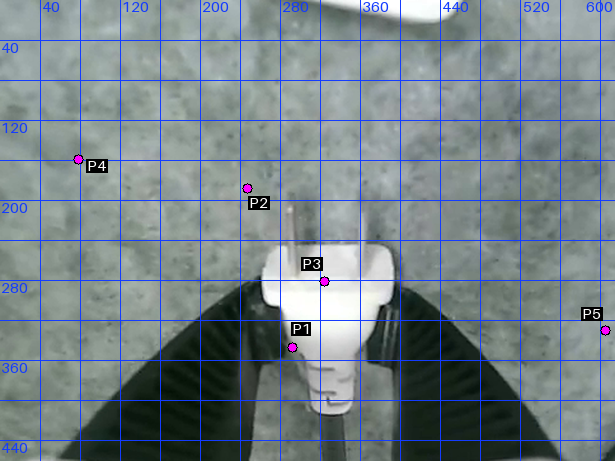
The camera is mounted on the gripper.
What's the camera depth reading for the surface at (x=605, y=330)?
0.127 m

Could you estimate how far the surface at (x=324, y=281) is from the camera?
0.109 m

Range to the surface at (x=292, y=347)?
0.120 m

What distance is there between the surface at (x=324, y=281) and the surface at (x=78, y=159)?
0.050 m

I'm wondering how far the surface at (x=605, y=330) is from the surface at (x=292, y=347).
0.071 m

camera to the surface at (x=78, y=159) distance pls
0.106 m

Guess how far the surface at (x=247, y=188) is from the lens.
0.109 m

